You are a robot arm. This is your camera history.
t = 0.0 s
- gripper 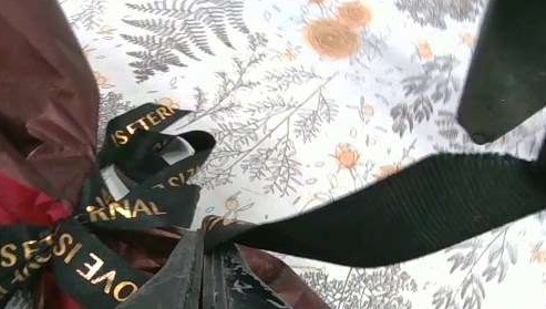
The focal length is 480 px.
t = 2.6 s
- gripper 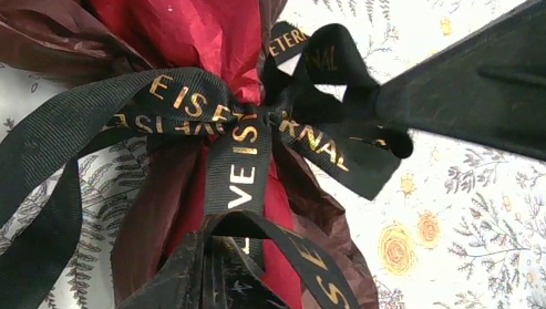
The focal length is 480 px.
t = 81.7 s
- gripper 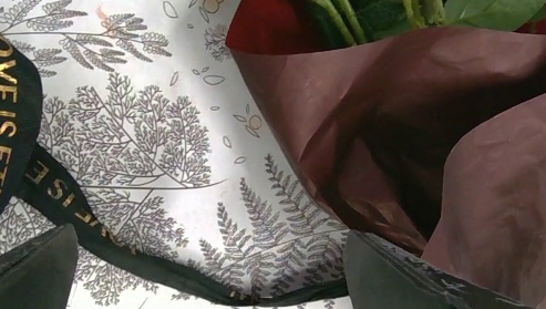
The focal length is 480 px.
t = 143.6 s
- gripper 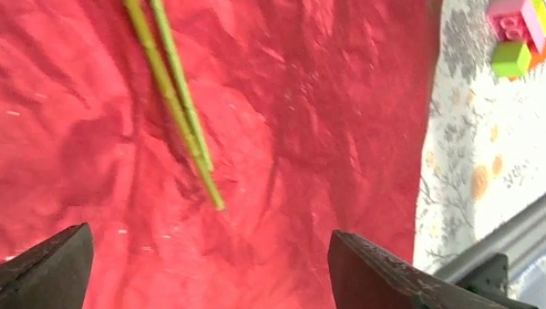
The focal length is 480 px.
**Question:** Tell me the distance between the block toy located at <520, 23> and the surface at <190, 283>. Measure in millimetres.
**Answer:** Around 415 millimetres.

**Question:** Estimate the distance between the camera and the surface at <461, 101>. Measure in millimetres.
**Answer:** Around 473 millimetres.

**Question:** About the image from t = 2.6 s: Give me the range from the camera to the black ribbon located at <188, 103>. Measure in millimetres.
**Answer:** Around 183 millimetres.

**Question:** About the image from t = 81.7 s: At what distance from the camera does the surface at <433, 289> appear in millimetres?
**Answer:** Around 97 millimetres.

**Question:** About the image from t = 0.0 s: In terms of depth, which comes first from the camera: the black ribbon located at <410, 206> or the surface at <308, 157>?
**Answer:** The black ribbon located at <410, 206>.

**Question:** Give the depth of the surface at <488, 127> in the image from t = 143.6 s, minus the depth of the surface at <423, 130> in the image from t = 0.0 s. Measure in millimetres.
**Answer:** 153 millimetres.

